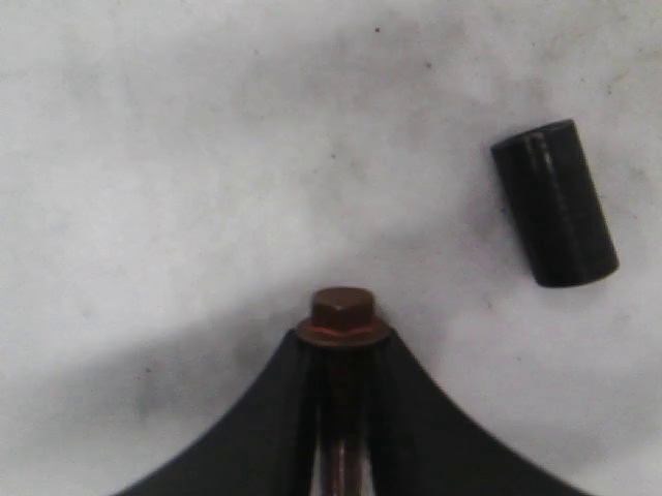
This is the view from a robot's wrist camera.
Camera-to-surface at x=625, y=393 range?
Answer:
120 mm
i need the depth for the sleeve seen at x=555, y=203
Answer:
99 mm
What depth would a depth sensor at the camera report for the rusty bolt seen at x=341, y=315?
Answer:
107 mm
